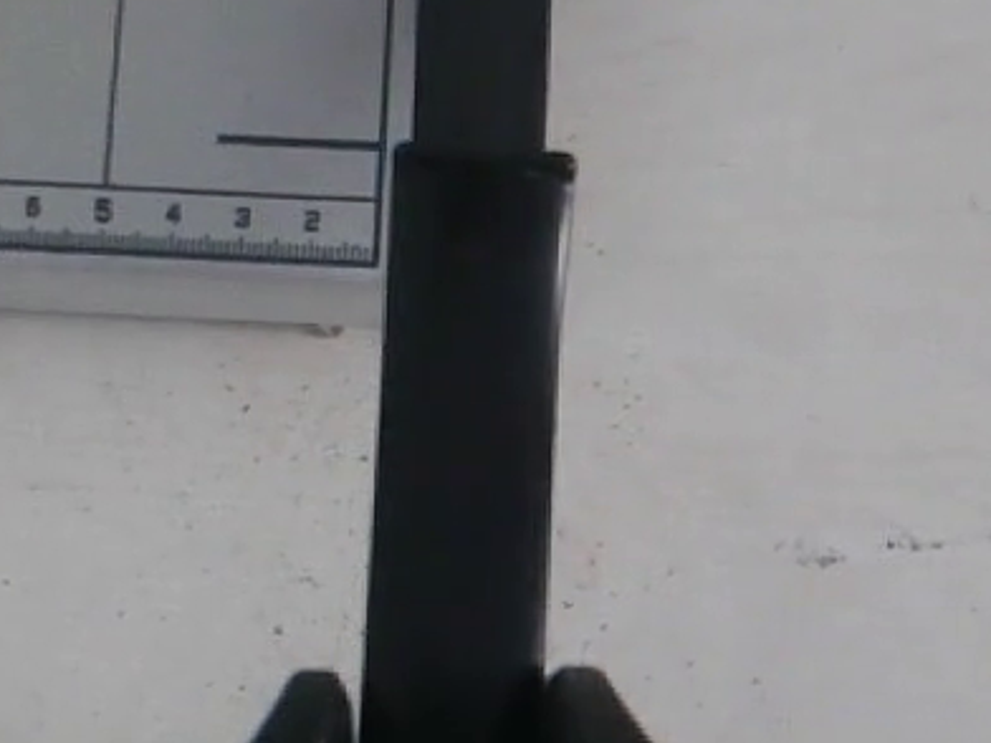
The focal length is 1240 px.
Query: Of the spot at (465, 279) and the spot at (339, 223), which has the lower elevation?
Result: spot at (339, 223)
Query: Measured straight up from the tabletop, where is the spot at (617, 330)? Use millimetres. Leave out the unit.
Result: 0
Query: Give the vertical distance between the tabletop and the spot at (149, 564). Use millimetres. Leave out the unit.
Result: 0
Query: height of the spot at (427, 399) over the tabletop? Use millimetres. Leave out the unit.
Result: 106
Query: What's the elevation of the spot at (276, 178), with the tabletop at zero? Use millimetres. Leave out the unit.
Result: 39
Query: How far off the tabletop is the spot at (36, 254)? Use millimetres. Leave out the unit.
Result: 33
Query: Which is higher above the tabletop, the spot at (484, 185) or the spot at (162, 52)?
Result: spot at (484, 185)
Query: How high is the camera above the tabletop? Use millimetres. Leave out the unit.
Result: 208
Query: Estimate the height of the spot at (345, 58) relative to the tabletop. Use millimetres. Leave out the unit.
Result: 40
